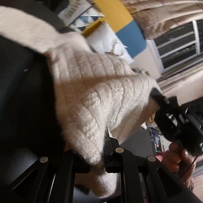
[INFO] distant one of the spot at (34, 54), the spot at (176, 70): The spot at (176, 70).
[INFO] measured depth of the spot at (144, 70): 151.2 cm.
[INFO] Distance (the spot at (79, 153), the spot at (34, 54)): 20.2 cm.
